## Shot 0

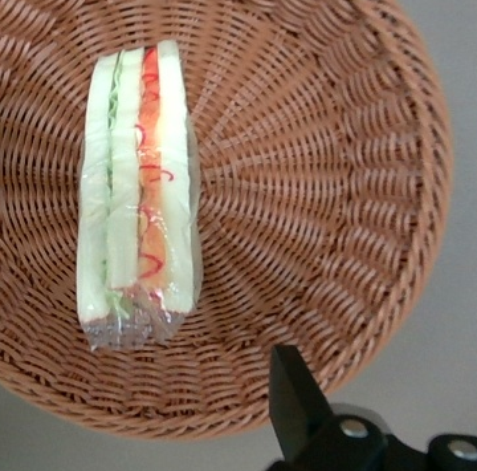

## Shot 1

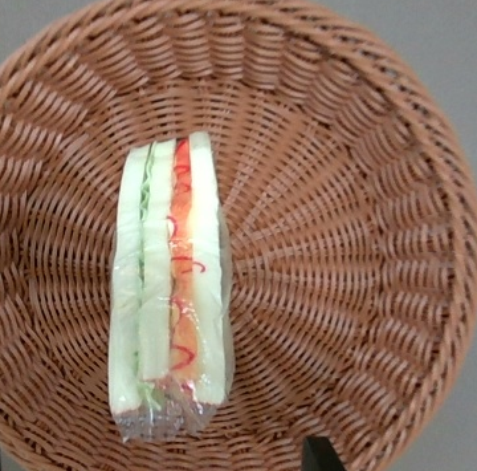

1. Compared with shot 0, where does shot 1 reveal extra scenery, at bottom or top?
top
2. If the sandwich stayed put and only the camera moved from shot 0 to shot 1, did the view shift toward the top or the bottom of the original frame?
the top
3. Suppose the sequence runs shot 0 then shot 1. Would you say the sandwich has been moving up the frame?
no
